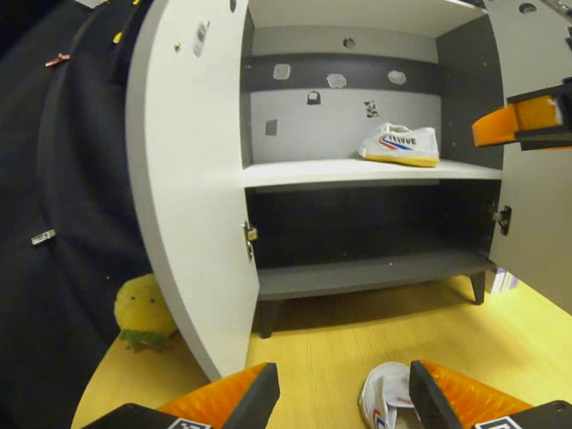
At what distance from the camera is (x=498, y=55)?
31.9cm

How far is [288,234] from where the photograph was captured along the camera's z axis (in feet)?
2.223

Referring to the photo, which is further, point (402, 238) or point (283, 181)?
point (402, 238)

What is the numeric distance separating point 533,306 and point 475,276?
19.7 centimetres

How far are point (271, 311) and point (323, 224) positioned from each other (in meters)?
0.292

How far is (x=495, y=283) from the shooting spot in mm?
485

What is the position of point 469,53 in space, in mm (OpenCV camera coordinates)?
(375, -435, 412)

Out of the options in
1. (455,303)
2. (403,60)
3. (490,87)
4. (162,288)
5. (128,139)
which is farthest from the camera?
(403,60)

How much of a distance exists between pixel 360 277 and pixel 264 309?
19.0 cm

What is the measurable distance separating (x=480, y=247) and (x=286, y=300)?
1.498ft

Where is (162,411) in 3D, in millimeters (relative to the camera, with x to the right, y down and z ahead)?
(-60, 90, 79)

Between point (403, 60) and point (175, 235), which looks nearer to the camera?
point (175, 235)

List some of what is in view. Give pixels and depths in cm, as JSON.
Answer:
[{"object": "shoe cabinet", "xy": [360, 174], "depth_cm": 39.5}, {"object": "wooden floor", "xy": [325, 338], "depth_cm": 46.2}, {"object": "yellow plush toy", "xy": [141, 317], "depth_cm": 47.6}]

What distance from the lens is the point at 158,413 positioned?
0.231ft

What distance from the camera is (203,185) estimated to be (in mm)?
244

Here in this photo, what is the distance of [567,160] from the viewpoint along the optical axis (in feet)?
0.743

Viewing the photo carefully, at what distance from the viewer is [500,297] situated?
1.531 ft

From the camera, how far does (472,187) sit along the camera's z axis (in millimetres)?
498
